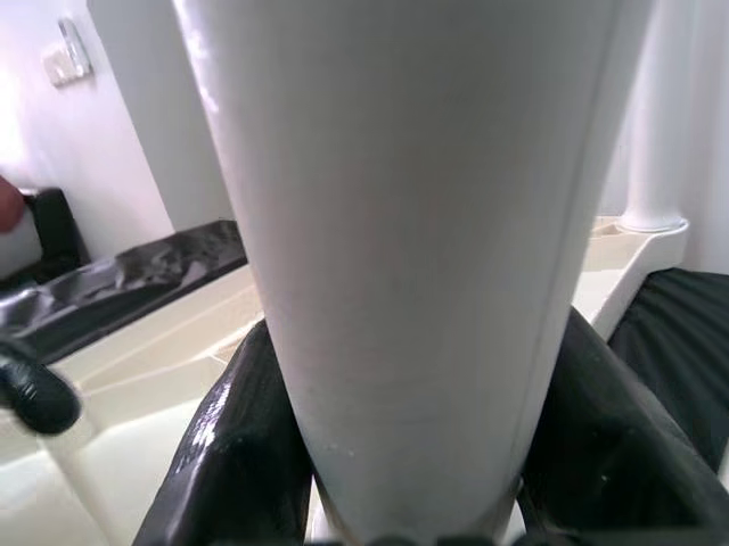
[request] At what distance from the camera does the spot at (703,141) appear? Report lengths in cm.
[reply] About 37.5 cm
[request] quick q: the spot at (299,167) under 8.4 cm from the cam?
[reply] Yes
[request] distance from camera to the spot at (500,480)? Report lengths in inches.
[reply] About 2.4 in
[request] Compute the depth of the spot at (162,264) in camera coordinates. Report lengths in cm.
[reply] About 60.9 cm
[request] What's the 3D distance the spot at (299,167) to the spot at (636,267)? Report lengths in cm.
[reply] About 42.3 cm
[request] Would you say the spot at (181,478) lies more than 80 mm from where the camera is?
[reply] No
